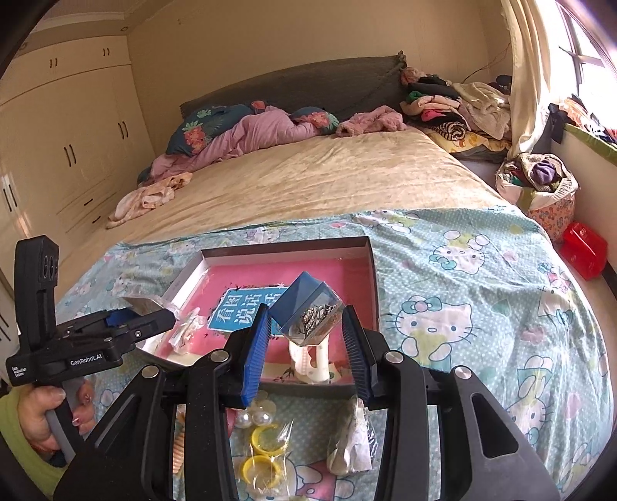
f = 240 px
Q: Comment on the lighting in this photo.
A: The room is lit by daylight, with the window on the right looking very bright.
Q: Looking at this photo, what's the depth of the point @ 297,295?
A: Looks like 12.7 cm.
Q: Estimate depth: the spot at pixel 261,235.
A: It's roughly 47.9 cm from the lens.
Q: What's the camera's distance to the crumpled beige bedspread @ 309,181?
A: Approximately 70.3 cm.
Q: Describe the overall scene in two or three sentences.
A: A gripper is held over a bed in a bedroom, with a shallow pink-lined box and some small packaged items in front of it. The bed has a beige cover and a patterned cloth, with folded clothes piled near the headboard. Pale wardrobes stand on the left and a curtained window is on the right.
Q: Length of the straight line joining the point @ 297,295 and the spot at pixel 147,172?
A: 165.1 cm
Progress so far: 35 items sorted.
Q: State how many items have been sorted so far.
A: 35 items have been sorted so far.
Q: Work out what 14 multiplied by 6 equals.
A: 14 multiplied by 6 equals 84.
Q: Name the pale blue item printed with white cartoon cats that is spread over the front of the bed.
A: A patterned cloth or sheet
